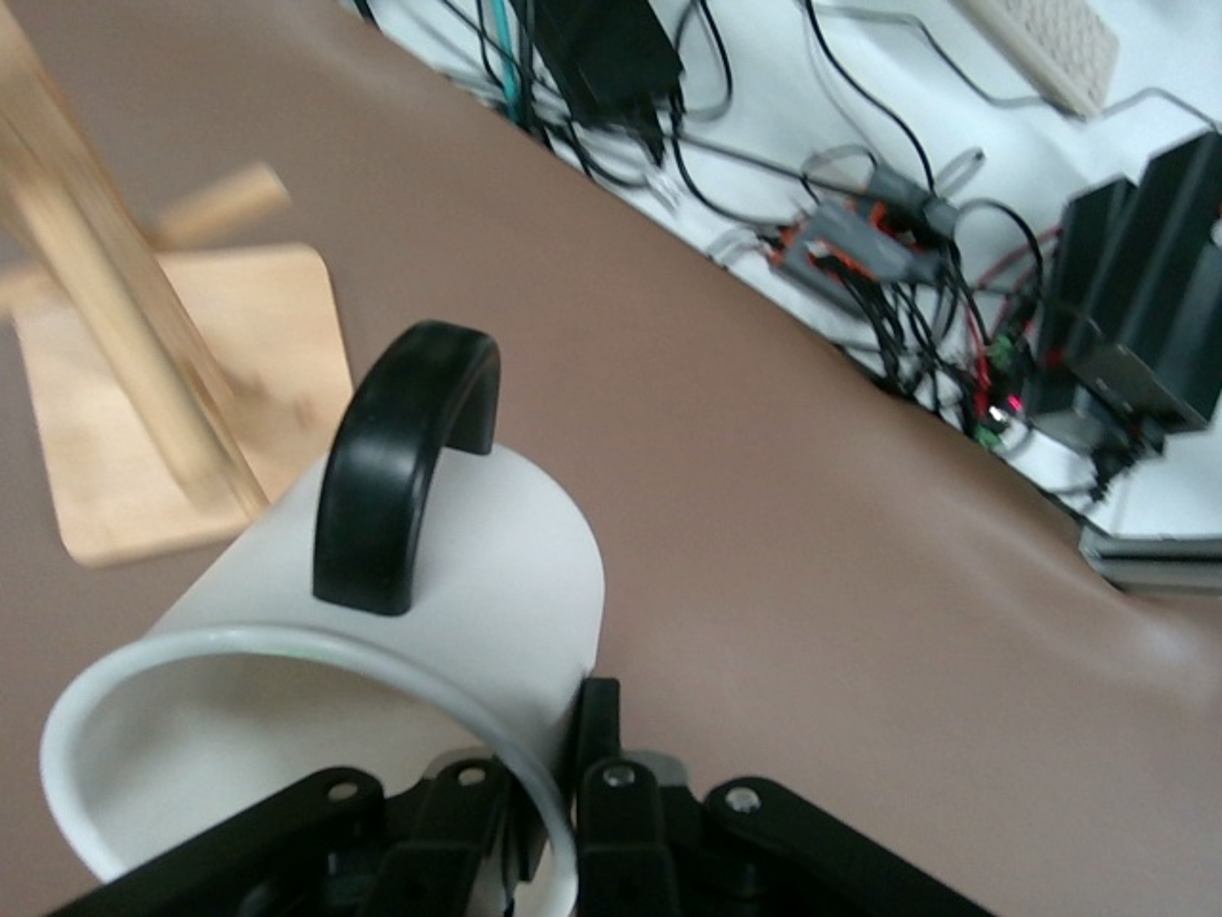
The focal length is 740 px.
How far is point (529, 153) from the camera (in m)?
0.520
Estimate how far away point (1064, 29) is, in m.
0.728
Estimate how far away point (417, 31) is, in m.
0.498
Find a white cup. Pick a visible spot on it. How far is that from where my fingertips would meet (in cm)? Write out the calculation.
Where the fingertips would meet: pixel (570, 746), depth ≈ 16.4 cm
White cup: pixel (260, 686), depth ≈ 15.9 cm
Forward = object depth - fingertip depth = 15.9 - 16.4 = -0.5 cm
Right of the fingertips ≈ -6.7 cm
Down from the fingertips ≈ -1.5 cm
Distance = √(forward² + right² + down²) = √((-0.5)² + (-6.7)² + (-1.5)²) = 6.9 cm
